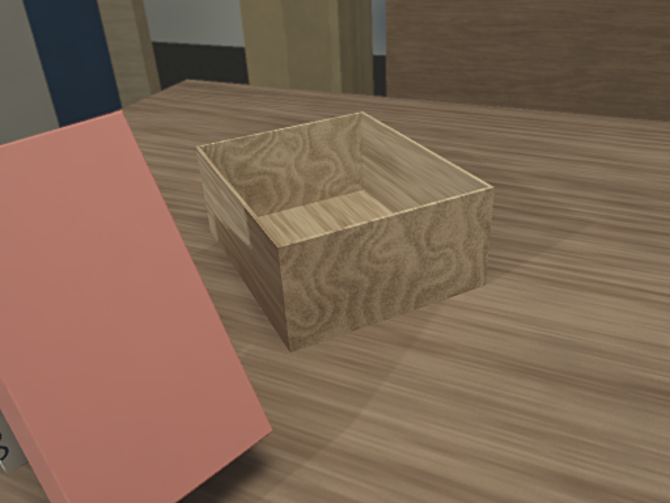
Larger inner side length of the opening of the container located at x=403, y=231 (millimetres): 108
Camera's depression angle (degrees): 31
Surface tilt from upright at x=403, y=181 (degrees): 0
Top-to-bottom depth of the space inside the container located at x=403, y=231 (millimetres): 45
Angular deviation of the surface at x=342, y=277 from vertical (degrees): 0
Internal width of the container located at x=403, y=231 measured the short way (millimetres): 88
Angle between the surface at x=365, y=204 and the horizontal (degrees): 0
